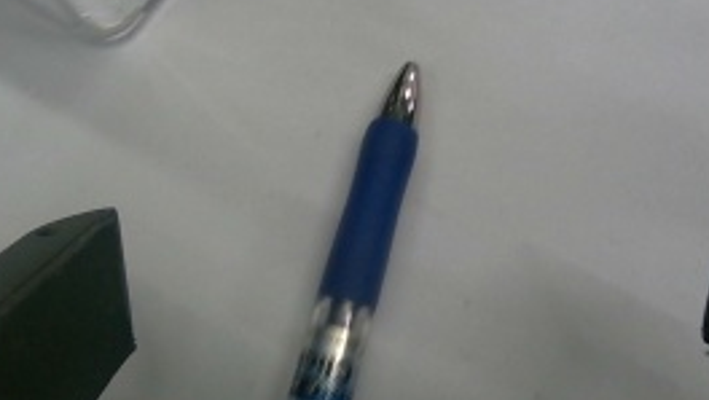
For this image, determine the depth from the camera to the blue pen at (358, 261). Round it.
Estimated at 0.11 metres.
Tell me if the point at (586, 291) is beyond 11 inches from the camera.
No
